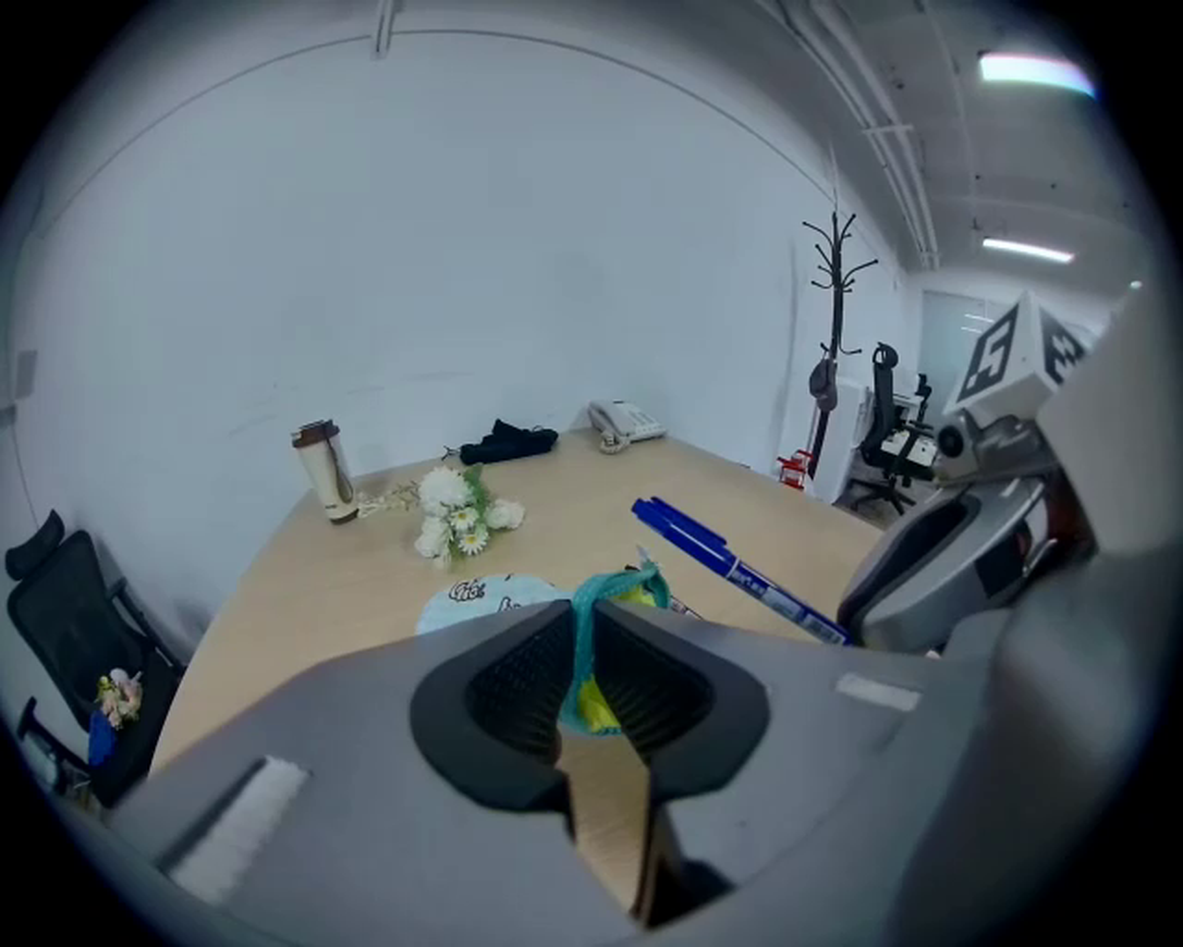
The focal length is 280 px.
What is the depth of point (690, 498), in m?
0.47
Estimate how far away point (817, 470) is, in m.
1.65
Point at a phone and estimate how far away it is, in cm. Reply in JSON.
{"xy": [621, 422], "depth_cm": 73.8}
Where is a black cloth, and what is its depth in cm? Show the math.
Location: (507, 442)
Edges: (463, 446), (556, 432)
Span in the image = sqrt((556 - 463)**2 + (446 - 432)**2) = 94 px
Actual span ~ 25.5 cm
Distance = focal length * actual span / span in the image = 280 * 25.5 / 94 = 76.0 cm
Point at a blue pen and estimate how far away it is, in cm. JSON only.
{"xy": [699, 541], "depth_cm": 11.2}
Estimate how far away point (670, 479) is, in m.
0.54
